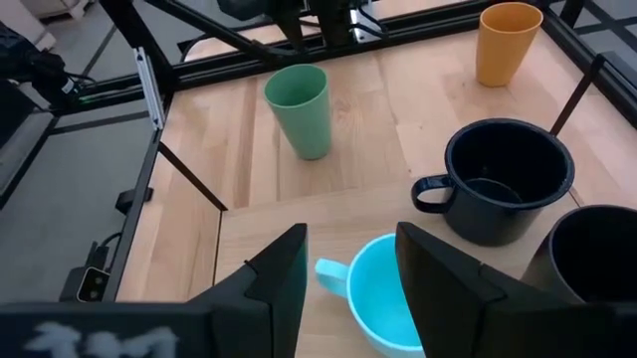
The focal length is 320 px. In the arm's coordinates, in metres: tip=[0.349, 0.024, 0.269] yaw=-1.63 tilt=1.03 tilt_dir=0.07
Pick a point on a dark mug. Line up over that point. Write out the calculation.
Dark mug: pixel (510, 175)
Where the gripper would land: (378, 331)
Gap right in the image ~ 0.154 m
Gap up in the image ~ 0.163 m
Image right, in the arm's axes = (cos(yaw), sin(yaw)) = (cos(-1.63), sin(-1.63)) = (-0.059, -0.998)
Image up, in the arm's axes = (-sin(yaw), cos(yaw)) = (0.998, -0.059)
Move = gap right * image right + gap up * image up = 0.154 * (-0.059, -0.998) + 0.163 * (0.998, -0.059) = (0.154, -0.163) m
Goal = tip + move = (0.349, 0.024) + (0.154, -0.163) = (0.503, -0.139) m
Length of the move = sqrt(0.154**2 + (-0.163)**2) = 0.224 m
Lined up to begin with (within 0.02 m)? 0.224 >= 0.02, so no
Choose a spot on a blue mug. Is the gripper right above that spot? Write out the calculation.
Blue mug: pixel (363, 281)
Where the gripper would land: (378, 331)
Gap right in the image ~ -0.009 m
Gap up in the image ~ 0.046 m
Image right, in the arm's axes = (cos(yaw), sin(yaw)) = (cos(-1.63), sin(-1.63)) = (-0.059, -0.998)
Image up, in the arm's axes = (-sin(yaw), cos(yaw)) = (0.998, -0.059)
Move = gap right * image right + gap up * image up = -0.009 * (-0.059, -0.998) + 0.046 * (0.998, -0.059) = (0.046, 0.006) m
Goal = tip + move = (0.349, 0.024) + (0.046, 0.006) = (0.395, 0.030) m
Length of the move = sqrt(0.046**2 + 0.006**2) = 0.046 m
Lined up (within 0.02 m)? 0.046 >= 0.02, so no
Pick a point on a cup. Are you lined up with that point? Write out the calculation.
Cup: pixel (297, 94)
Where the gripper would land: (378, 331)
Gap right in the image ~ -0.082 m
Gap up in the image ~ 0.324 m
Image right, in the arm's axes = (cos(yaw), sin(yaw)) = (cos(-1.63), sin(-1.63)) = (-0.059, -0.998)
Image up, in the arm's axes = (-sin(yaw), cos(yaw)) = (0.998, -0.059)
Move = gap right * image right + gap up * image up = -0.082 * (-0.059, -0.998) + 0.324 * (0.998, -0.059) = (0.328, 0.063) m
Goal = tip + move = (0.349, 0.024) + (0.328, 0.063) = (0.677, 0.087) m
Length of the move = sqrt(0.328**2 + 0.063**2) = 0.334 m
Lined up (within 0.02 m)? 0.334 >= 0.02, so no
